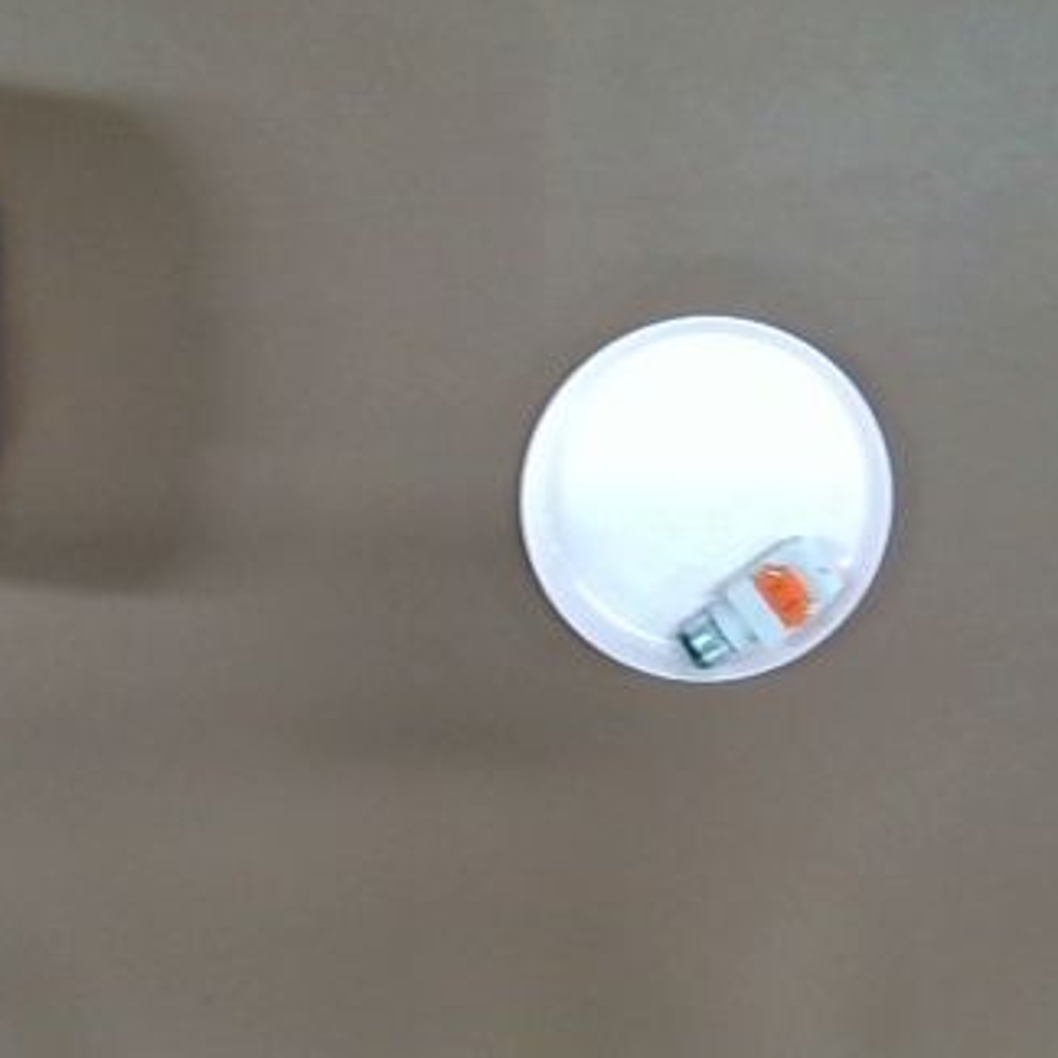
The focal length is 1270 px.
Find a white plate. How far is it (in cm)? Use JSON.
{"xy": [710, 439], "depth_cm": 63.6}
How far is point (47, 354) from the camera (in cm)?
66.7
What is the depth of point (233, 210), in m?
0.637
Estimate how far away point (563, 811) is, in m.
0.708
